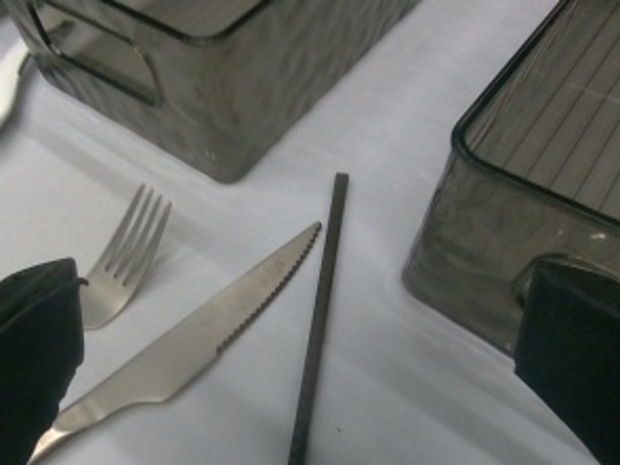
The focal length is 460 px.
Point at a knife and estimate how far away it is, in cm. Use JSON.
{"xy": [167, 365], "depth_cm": 17.1}
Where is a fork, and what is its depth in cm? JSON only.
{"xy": [116, 274], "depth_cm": 19.1}
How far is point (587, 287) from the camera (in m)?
0.073
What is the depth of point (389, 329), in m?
0.173
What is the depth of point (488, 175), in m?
0.113
